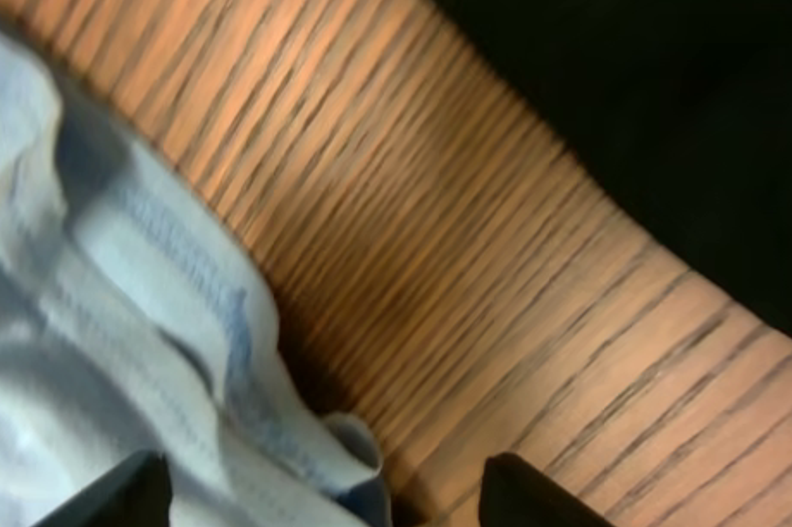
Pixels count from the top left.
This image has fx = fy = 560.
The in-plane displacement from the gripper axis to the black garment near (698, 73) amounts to 2.6 inches to the right and 2.5 inches up.
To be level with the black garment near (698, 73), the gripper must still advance 1.4 inches.
